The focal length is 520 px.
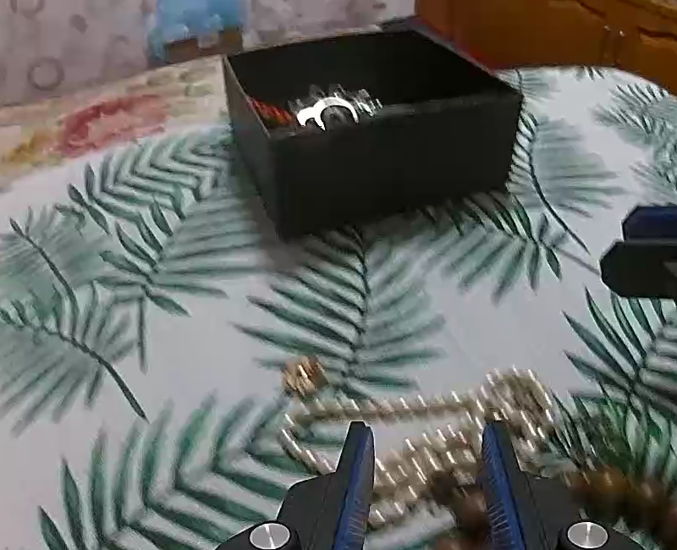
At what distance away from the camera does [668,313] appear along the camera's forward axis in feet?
0.651

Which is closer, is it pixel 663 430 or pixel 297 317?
pixel 663 430

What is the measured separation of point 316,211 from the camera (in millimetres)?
236

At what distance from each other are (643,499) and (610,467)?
0.016 meters

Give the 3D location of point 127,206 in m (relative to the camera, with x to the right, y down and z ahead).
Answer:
(-0.122, -0.040, 0.279)

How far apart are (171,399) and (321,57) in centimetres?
23.0

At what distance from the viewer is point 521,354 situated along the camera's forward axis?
7.44 inches

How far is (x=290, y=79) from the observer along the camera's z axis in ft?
1.031

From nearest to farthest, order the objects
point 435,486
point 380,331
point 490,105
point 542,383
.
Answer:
point 435,486 < point 542,383 < point 380,331 < point 490,105

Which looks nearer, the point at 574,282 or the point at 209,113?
the point at 574,282

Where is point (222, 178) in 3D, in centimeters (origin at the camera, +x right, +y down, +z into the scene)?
(-6.8, -5.5, 29.2)

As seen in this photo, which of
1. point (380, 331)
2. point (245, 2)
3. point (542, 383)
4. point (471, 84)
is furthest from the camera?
point (245, 2)

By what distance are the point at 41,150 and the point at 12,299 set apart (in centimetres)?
96.8

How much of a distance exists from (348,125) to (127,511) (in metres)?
0.169

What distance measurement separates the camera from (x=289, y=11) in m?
1.966

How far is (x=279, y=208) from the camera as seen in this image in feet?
0.756

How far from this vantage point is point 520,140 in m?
0.313

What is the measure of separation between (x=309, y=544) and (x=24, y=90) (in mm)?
2200

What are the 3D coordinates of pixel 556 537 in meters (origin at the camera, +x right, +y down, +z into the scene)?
(0.036, 0.045, 0.074)

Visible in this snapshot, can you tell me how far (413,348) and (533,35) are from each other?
173.2 centimetres

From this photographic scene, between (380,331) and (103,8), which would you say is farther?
(103,8)

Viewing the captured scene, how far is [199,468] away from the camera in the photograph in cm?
16.1

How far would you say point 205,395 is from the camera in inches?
7.22
